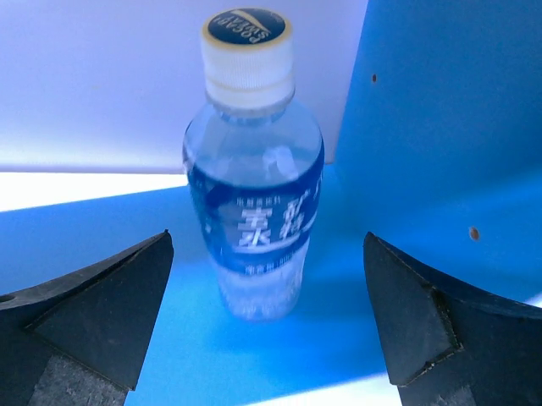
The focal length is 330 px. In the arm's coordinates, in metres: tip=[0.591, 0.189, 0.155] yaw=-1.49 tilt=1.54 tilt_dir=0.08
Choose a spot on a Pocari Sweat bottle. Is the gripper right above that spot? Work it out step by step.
Pocari Sweat bottle: at (252, 152)
Going straight down, the gripper lands at: (266, 242)
Error right in the image ~ -0.003 m
Error up in the image ~ 0.010 m
Image right, in the arm's axes = (cos(yaw), sin(yaw)) = (cos(-1.49), sin(-1.49)) = (0.081, -0.997)
Image up, in the arm's axes = (-sin(yaw), cos(yaw)) = (0.997, 0.081)
Move = error right * image right + error up * image up = -0.003 * (0.081, -0.997) + 0.010 * (0.997, 0.081) = (0.010, 0.004) m
Goal = tip + move = (0.591, 0.189) + (0.010, 0.004) = (0.601, 0.193) m
Distance to move = sqrt(0.010**2 + 0.004**2) = 0.011 m
Lined up (within 0.02 m)? 0.011 < 0.02, so yes
